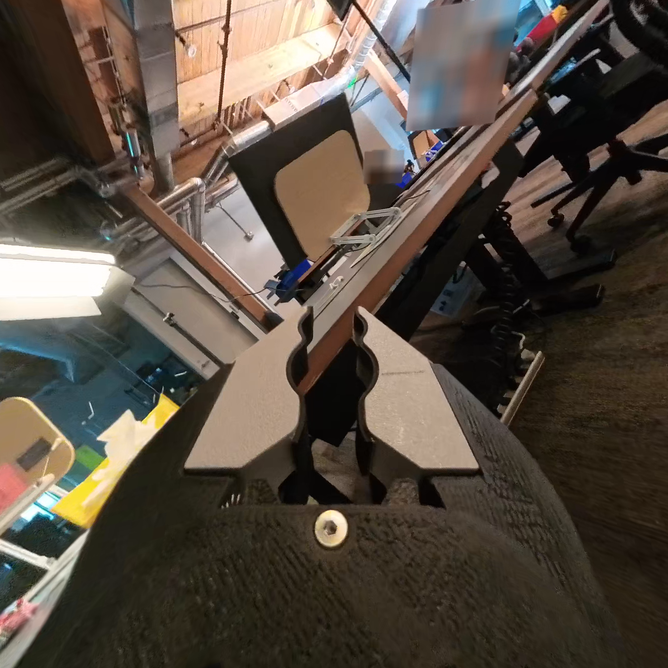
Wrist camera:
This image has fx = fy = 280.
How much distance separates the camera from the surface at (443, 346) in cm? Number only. 147
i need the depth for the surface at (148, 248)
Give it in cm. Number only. 405
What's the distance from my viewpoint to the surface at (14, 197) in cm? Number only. 237
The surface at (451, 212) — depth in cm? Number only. 72
